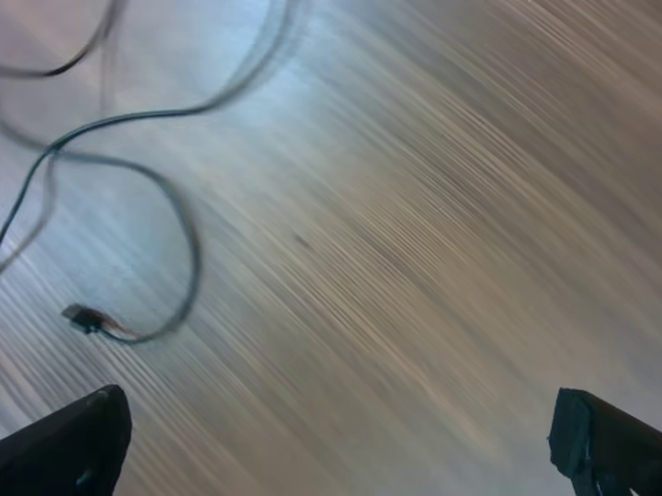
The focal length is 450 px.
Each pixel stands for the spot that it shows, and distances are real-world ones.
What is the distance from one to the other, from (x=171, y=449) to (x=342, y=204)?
8.78 inches

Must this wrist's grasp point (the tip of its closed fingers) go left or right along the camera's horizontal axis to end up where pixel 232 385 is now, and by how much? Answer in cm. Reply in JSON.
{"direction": "left", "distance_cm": 7.2}

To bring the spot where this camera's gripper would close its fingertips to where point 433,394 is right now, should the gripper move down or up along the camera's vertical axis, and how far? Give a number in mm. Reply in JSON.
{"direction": "down", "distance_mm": 57}

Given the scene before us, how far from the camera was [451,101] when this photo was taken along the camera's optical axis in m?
0.263

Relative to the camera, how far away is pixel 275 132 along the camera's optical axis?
0.296 metres

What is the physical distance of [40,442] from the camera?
7.0cm

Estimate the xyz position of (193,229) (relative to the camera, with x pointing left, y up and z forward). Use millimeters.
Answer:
(96, 13, 317)

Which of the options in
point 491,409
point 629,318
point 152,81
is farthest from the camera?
point 152,81

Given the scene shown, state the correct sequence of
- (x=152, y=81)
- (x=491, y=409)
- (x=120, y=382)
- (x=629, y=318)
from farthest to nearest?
(x=120, y=382)
(x=152, y=81)
(x=491, y=409)
(x=629, y=318)

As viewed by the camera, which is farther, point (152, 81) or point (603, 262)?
point (152, 81)

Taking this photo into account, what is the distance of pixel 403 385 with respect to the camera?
0.283 metres

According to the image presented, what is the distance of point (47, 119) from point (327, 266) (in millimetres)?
247

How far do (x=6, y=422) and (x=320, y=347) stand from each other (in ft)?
0.942

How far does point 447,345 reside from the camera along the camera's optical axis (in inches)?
10.77

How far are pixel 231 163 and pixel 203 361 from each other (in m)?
0.142

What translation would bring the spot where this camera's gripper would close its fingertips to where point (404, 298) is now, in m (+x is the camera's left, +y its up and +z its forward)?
(-0.043, 0.003, 0.184)

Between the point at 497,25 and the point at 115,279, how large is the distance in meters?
0.310

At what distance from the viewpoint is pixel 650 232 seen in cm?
23.8

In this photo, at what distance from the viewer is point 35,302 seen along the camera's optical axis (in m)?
0.361

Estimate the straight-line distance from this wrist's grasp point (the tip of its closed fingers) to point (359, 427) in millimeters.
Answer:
216

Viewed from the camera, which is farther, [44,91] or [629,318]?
[44,91]

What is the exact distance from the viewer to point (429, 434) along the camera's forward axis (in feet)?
0.920

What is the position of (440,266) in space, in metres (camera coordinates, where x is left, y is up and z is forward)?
(-0.067, -0.011, 0.271)

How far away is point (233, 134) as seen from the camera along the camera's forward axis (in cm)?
30.4

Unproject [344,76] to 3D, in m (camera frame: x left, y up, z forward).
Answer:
(-0.009, 0.108, 0.280)

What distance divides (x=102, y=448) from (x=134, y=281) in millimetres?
268

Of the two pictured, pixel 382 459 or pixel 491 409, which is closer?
pixel 491 409
